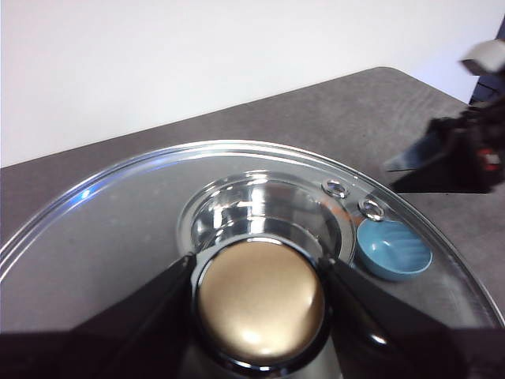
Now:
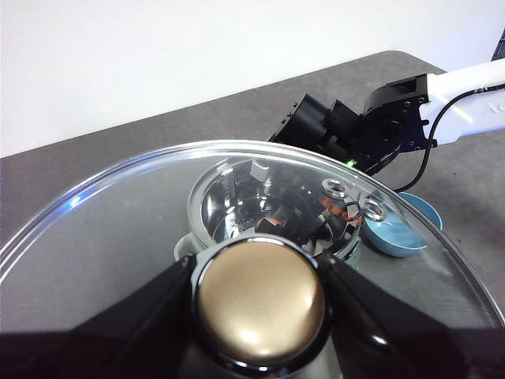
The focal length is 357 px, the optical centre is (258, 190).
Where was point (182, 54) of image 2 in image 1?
[174, 69]
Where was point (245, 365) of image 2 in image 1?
moved
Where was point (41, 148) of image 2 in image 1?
[27, 162]
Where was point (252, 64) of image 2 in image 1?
[245, 79]
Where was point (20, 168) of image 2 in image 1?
[5, 183]
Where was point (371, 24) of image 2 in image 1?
[363, 41]
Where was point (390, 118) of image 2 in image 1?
moved
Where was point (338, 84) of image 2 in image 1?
[330, 101]
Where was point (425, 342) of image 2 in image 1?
on the gripper
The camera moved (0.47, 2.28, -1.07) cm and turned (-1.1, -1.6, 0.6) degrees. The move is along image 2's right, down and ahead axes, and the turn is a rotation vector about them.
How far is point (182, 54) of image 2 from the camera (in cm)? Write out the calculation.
Same point in image 1: (174, 69)
Lens distortion: small
Without the rotation = (174, 69) rotated by (1.1, 1.6, -0.6) degrees = (183, 63)
Shift in y = 63 - 54 = 9 px, too small to triangulate
Depth by eye ~ 86.1 cm
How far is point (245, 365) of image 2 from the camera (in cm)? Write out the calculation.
Same point in image 1: it moved, so can't triangulate
Depth by eye ~ 9.2 cm
